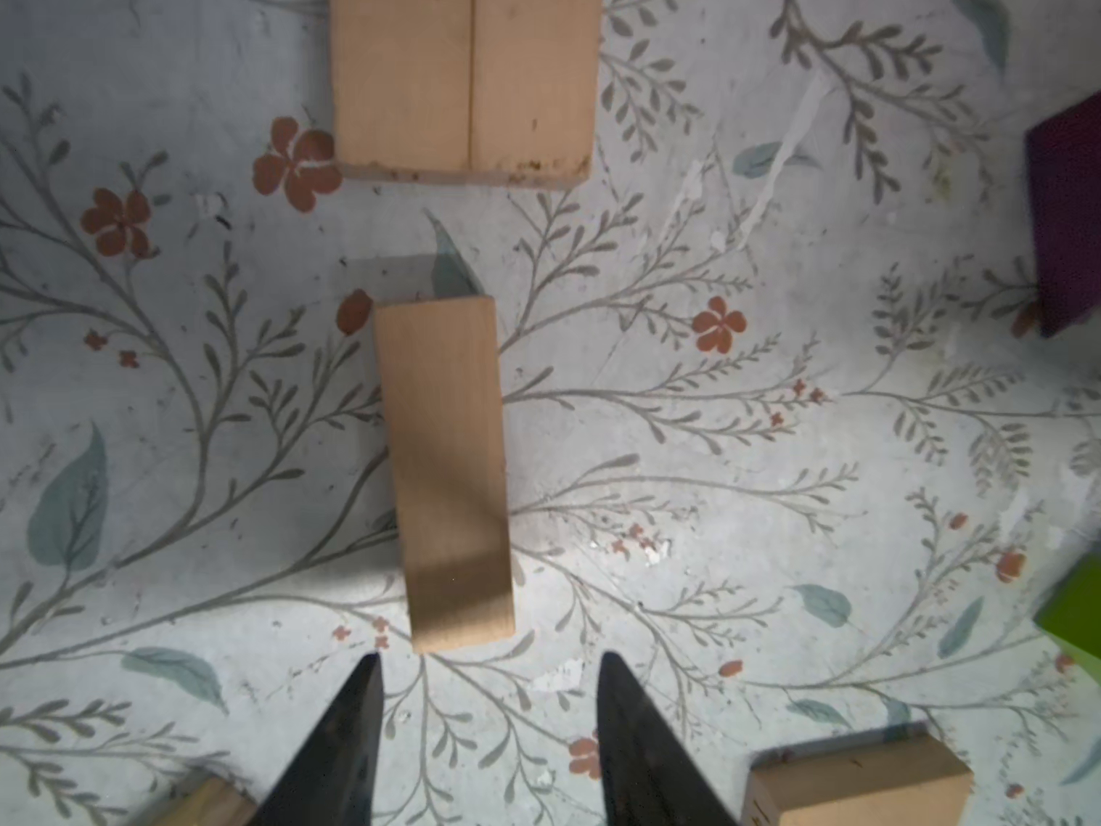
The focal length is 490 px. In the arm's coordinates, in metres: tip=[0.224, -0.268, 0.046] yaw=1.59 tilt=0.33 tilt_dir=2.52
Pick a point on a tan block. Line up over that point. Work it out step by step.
Tan block: pixel (443, 473)
Going straight down, the gripper lands at: (466, 617)
Offset right in the picture ≈ -0.004 m
Offset up in the picture ≈ 0.033 m
Picture right, in the arm's axes = (cos(yaw), sin(yaw)) = (cos(1.59), sin(1.59)) = (-0.019, 1.000)
Picture up, in the arm's axes = (-sin(yaw), cos(yaw)) = (-1.000, -0.019)
Move = offset right × picture right + offset up × picture up = -0.004 × (-0.019, 1.000) + 0.033 × (-1.000, -0.019) = (-0.033, -0.005) m
New position = tip + move = (0.224, -0.268) + (-0.033, -0.005) = (0.191, -0.273) m
Length of the move = √((-0.033)² + (-0.005)²) = 0.033 m
Already lined up (within 0.02 m)? 0.033 ≥ 0.02, so no
